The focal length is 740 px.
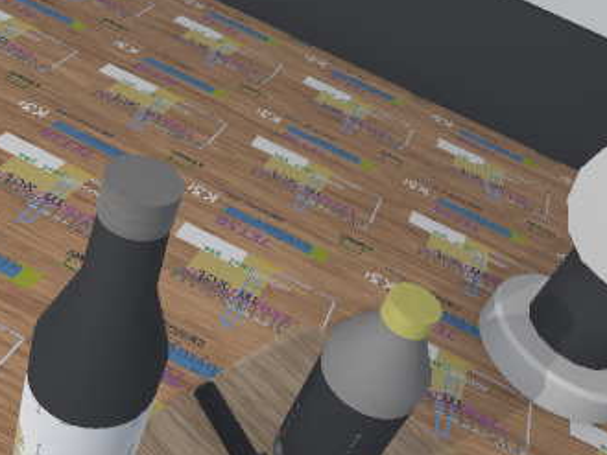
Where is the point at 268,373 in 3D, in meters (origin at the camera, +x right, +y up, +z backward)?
(-0.025, -0.104, -0.529)

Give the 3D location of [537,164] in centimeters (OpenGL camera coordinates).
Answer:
(28.9, 7.7, -93.2)

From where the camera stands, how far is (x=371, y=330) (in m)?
0.404

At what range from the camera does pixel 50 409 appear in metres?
0.314

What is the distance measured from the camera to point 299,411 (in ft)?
1.462

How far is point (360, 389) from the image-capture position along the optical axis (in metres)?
0.401

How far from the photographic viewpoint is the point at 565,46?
0.884 metres

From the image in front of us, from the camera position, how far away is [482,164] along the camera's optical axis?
88.3cm

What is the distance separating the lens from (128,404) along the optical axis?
315 millimetres

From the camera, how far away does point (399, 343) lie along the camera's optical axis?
39.7cm

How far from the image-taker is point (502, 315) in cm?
61.6
